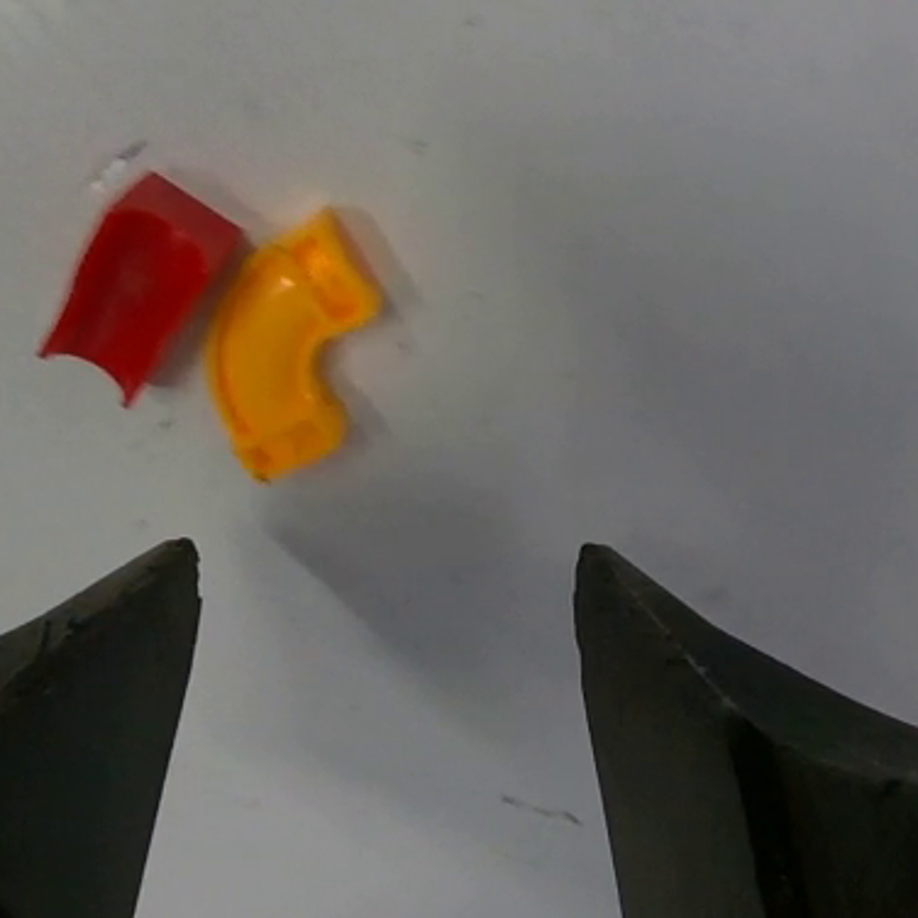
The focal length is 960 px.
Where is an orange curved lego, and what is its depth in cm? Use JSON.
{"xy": [303, 291], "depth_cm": 13.8}
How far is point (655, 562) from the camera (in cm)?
16.7
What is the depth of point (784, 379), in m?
0.15
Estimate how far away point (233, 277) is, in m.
0.14
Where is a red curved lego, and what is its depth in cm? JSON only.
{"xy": [157, 252], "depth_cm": 13.2}
